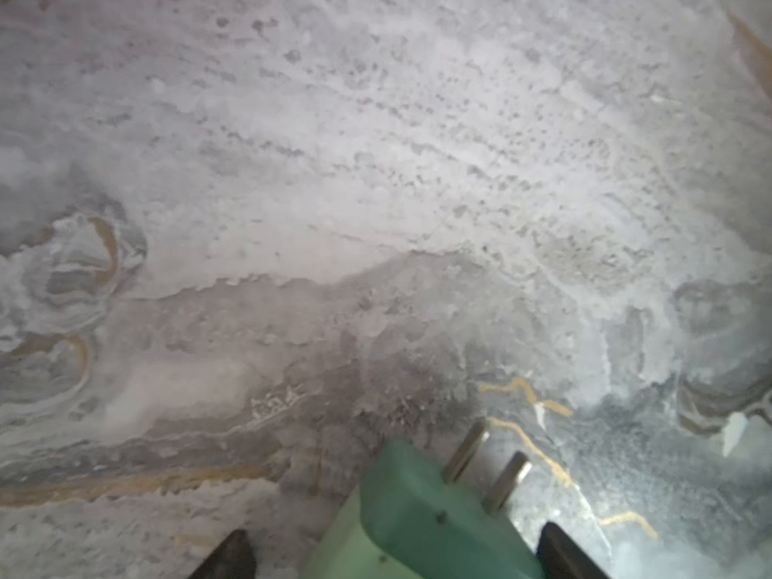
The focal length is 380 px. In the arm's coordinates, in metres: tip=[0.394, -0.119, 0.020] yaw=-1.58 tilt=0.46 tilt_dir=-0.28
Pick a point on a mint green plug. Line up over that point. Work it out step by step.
Mint green plug: pixel (407, 561)
Going straight down, the gripper lands at: (395, 539)
Error right in the picture ≈ 0.000 m
Error up in the picture ≈ 0.008 m (as if seen from straight overhead; perspective puts the point's pixel below the landing spot)
Picture right, in the arm's axes = (cos(yaw), sin(yaw)) = (cos(-1.58), sin(-1.58)) = (-0.009, -1.000)
Picture up, in the arm's axes = (-sin(yaw), cos(yaw)) = (1.000, -0.009)
Move = error right × picture right + error up × picture up = 0.000 × (-0.009, -1.000) + 0.008 × (1.000, -0.009) = (0.008, 0.000) m
Goal = tip + move = (0.394, -0.119) + (0.008, 0.000) = (0.402, -0.119) m
Distance to move = √(0.008² + 0.000²) = 0.008 m
Lined up to begin with (within 0.02 m)? 0.008 < 0.02, so yes
